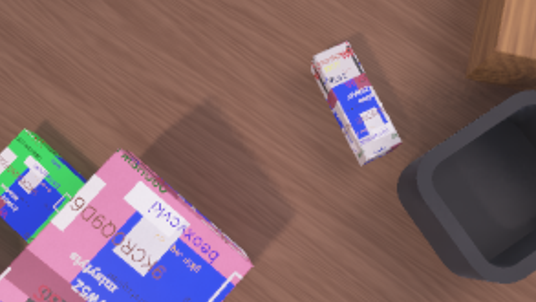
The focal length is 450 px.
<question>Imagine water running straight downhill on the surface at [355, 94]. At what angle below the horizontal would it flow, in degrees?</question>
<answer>0</answer>
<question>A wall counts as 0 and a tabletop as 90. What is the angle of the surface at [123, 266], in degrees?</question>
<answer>76</answer>
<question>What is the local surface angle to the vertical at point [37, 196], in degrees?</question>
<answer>90</answer>
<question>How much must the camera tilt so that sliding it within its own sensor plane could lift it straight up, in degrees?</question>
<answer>78</answer>
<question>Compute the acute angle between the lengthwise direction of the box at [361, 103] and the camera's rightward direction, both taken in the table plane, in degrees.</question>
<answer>64</answer>
